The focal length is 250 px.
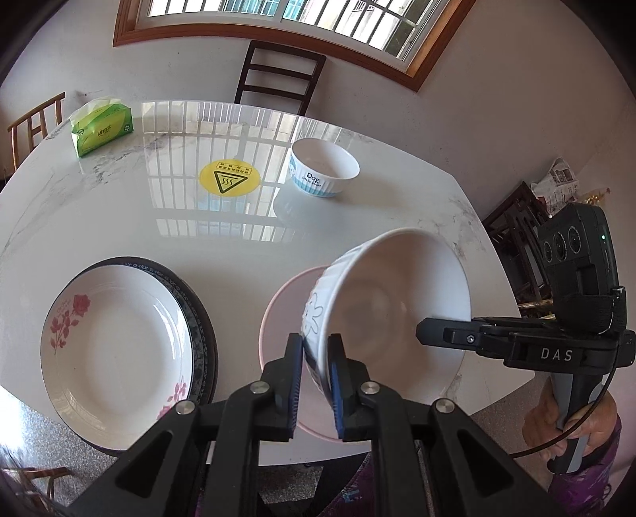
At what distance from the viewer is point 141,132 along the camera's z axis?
1.121ft

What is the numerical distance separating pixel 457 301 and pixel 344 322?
7.8cm

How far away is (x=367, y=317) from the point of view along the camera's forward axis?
162mm

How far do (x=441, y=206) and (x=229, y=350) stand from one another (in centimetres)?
57.2

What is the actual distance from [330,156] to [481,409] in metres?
0.51

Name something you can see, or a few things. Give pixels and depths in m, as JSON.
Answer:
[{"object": "rose plate", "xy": [115, 346], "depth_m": 0.171}, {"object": "ribbed bowl", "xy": [382, 294], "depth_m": 0.161}]

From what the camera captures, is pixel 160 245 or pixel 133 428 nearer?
pixel 133 428

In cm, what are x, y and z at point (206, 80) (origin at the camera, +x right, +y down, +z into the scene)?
(-48.9, -88.6, 76.3)

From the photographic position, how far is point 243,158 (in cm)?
38.0

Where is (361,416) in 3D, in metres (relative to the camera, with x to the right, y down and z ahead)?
(0.015, 0.044, 0.065)

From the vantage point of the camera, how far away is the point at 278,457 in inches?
7.28

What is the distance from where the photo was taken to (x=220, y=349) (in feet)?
0.73

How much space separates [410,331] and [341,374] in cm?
9.8

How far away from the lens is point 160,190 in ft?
0.96

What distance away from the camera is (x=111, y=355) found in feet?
0.54

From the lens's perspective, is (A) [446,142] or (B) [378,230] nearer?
(B) [378,230]

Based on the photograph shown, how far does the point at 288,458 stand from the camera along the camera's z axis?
0.19m

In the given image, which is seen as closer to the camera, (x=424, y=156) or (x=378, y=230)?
(x=378, y=230)
